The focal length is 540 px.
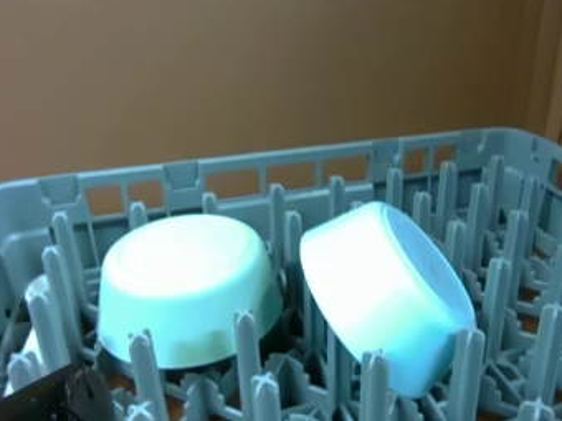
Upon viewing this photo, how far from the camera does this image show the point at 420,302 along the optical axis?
264 millimetres

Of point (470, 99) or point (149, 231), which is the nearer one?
point (149, 231)

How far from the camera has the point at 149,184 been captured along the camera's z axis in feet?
1.678

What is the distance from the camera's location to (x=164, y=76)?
1.899ft

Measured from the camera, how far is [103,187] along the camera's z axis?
0.468 metres

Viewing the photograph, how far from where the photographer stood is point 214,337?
313 millimetres

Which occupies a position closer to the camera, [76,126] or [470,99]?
[76,126]

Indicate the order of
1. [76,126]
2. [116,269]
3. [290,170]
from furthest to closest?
1. [76,126]
2. [290,170]
3. [116,269]

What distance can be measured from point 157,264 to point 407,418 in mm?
171

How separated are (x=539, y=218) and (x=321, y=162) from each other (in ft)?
0.754

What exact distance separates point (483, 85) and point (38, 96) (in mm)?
514

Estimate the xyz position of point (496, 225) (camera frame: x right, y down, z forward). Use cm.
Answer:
(22.4, 1.6, 53.3)

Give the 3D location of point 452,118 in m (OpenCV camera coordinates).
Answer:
(0.225, -0.121, 0.678)

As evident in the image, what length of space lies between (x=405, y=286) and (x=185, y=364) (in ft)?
0.437

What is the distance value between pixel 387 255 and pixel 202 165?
0.234 m

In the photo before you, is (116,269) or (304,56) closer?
(116,269)

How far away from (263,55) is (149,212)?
0.762 feet

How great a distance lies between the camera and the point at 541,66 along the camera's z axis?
2.179 ft

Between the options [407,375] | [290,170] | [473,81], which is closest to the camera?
[407,375]

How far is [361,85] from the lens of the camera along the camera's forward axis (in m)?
0.630

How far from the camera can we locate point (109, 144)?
1.952 feet

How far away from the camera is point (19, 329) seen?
1.367 ft

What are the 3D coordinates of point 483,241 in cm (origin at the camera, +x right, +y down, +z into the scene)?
(19.8, 3.1, 50.3)
